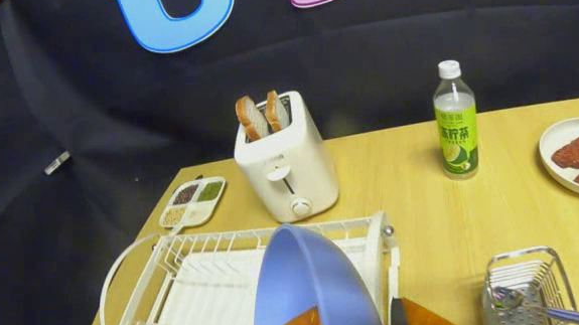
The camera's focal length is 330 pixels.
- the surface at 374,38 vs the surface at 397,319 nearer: the surface at 397,319
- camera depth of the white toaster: 467 millimeters
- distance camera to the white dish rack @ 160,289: 515 millimeters
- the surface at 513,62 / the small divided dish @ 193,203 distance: 791 millimeters
